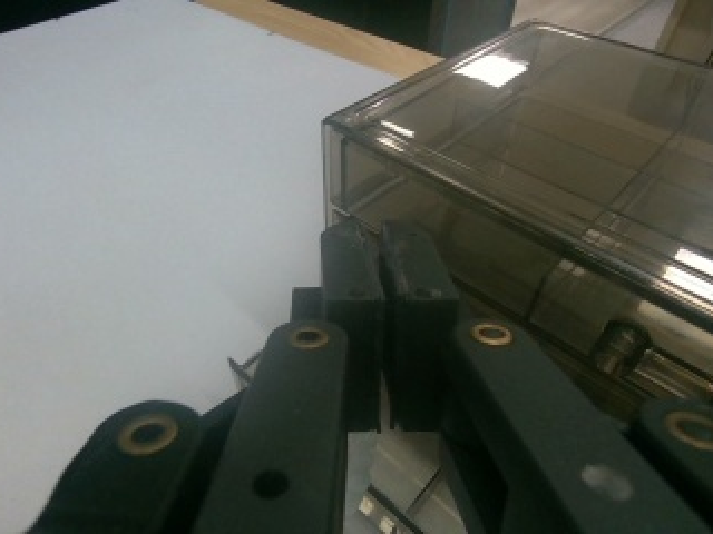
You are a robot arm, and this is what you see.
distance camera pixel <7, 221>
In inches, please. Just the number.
10.8
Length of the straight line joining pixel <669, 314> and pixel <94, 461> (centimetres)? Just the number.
11.5
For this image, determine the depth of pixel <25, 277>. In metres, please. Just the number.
0.245
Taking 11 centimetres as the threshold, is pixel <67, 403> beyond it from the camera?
yep
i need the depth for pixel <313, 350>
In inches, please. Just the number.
2.8
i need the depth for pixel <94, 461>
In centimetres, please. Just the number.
5.2
